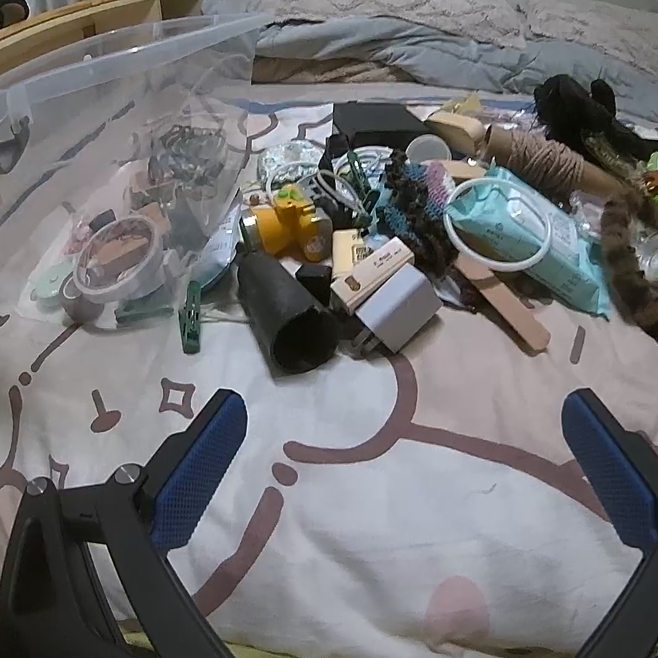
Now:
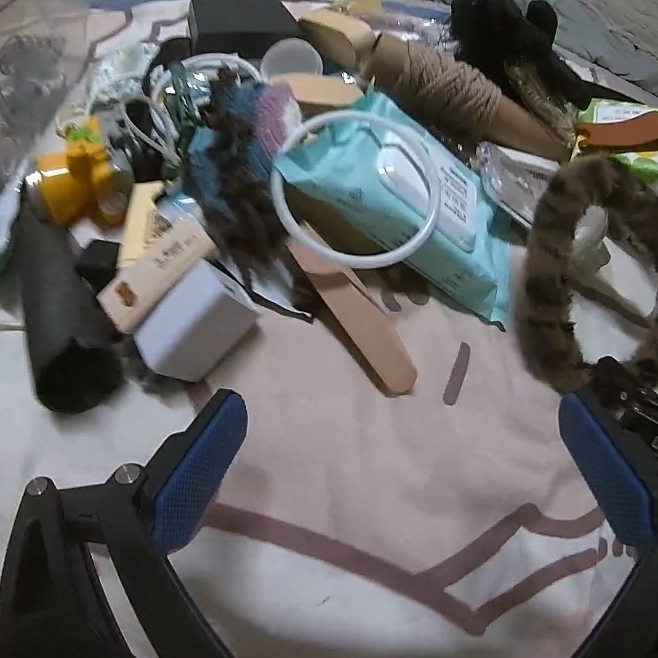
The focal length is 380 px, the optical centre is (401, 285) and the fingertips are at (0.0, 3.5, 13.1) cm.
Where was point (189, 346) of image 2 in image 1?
[399, 316]
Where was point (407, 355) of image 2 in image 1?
[542, 327]
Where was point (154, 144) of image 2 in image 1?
[347, 203]
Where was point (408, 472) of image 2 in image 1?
[550, 400]
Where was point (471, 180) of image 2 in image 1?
[571, 222]
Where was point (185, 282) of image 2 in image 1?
[396, 275]
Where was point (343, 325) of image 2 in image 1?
[498, 310]
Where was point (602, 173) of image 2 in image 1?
[634, 197]
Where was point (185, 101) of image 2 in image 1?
[361, 177]
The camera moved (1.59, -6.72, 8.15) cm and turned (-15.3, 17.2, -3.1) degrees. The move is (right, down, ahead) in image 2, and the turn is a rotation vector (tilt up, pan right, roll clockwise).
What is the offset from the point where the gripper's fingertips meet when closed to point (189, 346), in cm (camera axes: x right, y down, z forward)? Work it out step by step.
Match in image 1: (399, 316)
Lens distortion: significant, but it mostly cancels in the depth
Corrected for the turn = (399, 316) rotated by (15.3, -17.2, 3.1) degrees = (281, 208)
Shift in y = 208 - 346 = -138 px
Pixels from centre = 208 - 285 = -77 px
Depth = (focal length · move down - pixels from centre · move ahead) / shift = (380 · (-6.72) - (-77) · 8.15) / (-138) = (-2553.6 - (-627.55)) / (-138) = -1926.05 / (-138) = 14.0 cm
Right of the camera ≈ -8.9 cm
Down from the camera ≈ 2.5 cm
Offset = (right, down, depth) - fingertips = (-8.9, 2.5, 14.0) - (0.0, 3.5, 13.1) = (-8.9, -1.0, 0.9) cm
Would closing now pinch that exact spot? no
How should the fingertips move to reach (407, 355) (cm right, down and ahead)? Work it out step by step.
Match in image 1: (542, 327)
Lens distortion: small
Corrected for the turn = (542, 327) rotated by (15.3, -17.2, 3.1) degrees = (422, 229)
Shift in y = 229 - 355 = -126 px
Pixels from centre = 229 - 285 = -56 px
Depth = (focal length · move down - pixels from centre · move ahead) / shift = (380 · (-6.72) - (-56) · 8.15) / (-126) = (-2553.6 - (-456.4)) / (-126) = -2097.2 / (-126) = 16.6 cm
Right of the camera = (x - centre x) · depth / focal length = (407 - 401) · 16.6 / 380 = 0.3 cm
Down from the camera = (y - centre y) · depth / focal length = (355 - 285) · 16.6 / 380 = 3.1 cm
Offset = (right, down, depth) - fingertips = (0.3, 3.1, 16.6) - (0.0, 3.5, 13.1) = (0.3, -0.4, 3.5) cm
Would closing now pinch that exact spot? no
